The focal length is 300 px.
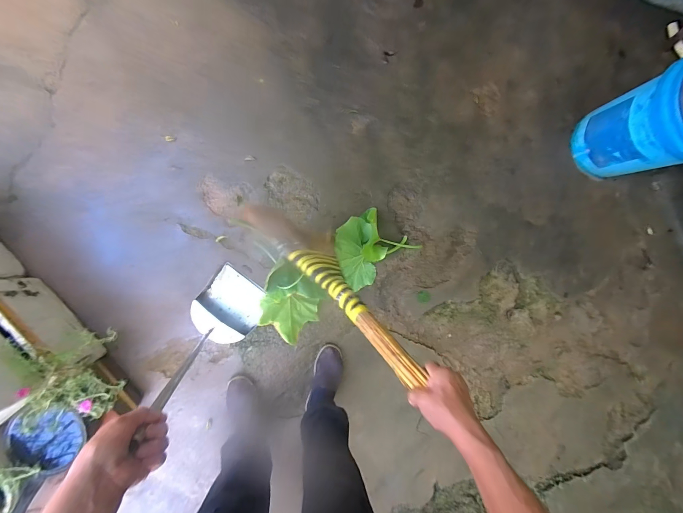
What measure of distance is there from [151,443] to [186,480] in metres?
0.892

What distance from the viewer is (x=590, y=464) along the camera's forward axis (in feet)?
4.362

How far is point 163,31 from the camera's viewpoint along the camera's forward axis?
1048 millimetres

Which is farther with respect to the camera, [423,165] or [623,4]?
[623,4]

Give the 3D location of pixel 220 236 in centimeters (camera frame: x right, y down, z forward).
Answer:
(-42.6, -6.9, 107.5)

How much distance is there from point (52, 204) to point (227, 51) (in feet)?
2.547

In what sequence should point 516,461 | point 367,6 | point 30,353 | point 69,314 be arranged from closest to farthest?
point 30,353 < point 69,314 < point 367,6 < point 516,461

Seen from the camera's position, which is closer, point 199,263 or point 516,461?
point 199,263

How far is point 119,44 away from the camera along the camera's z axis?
3.320 feet

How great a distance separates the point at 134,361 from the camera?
1.053m

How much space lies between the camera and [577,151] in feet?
4.153

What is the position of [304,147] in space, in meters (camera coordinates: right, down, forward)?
(-0.133, -0.391, 1.098)

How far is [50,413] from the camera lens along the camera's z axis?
823 mm

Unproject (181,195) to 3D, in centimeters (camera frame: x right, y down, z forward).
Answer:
(-55.0, -20.8, 104.8)

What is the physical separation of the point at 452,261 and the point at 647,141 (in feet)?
2.387

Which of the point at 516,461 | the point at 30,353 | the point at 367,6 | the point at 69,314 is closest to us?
the point at 30,353

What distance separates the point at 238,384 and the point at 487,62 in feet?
5.142

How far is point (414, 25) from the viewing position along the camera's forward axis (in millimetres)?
1144

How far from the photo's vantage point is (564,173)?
128.1cm

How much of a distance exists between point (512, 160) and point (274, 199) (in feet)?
3.216

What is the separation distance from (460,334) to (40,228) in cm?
150.4

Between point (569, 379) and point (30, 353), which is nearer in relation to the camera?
point (30, 353)

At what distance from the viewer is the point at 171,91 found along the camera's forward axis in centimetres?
103.3
